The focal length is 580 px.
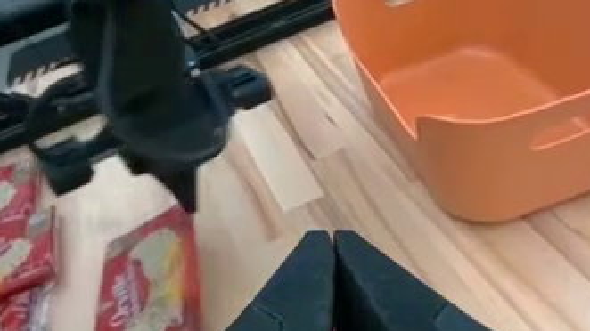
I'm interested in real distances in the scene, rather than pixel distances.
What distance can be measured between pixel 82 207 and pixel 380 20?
36.1 centimetres

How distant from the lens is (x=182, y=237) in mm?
491

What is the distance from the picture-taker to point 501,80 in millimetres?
583

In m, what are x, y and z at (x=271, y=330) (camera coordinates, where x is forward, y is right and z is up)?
(0.067, -0.003, -0.019)

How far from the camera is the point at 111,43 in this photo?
0.306m

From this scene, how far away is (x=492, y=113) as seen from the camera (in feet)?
1.802

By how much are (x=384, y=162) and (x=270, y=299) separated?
18.31 inches

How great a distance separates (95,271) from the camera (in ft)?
1.680

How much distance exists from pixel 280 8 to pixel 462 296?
0.517 m

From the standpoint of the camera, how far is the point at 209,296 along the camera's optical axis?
459 mm

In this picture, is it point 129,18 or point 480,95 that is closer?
point 129,18

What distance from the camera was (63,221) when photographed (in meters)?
0.579

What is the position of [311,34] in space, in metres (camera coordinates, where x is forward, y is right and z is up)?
(0.751, 0.020, 0.171)

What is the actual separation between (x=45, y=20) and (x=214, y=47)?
1.293 ft

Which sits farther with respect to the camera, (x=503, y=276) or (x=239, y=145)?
(x=239, y=145)

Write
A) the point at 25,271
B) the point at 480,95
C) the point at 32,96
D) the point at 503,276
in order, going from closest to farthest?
1. the point at 503,276
2. the point at 25,271
3. the point at 480,95
4. the point at 32,96

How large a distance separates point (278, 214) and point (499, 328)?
208mm

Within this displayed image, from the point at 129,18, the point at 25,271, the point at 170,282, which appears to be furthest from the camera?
the point at 25,271

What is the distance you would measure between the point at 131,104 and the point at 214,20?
537mm

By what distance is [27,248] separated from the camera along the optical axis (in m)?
0.539

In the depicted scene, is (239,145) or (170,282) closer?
(170,282)

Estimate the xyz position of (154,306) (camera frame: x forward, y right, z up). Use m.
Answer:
(0.442, -0.109, -0.109)

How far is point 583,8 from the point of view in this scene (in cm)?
46.9
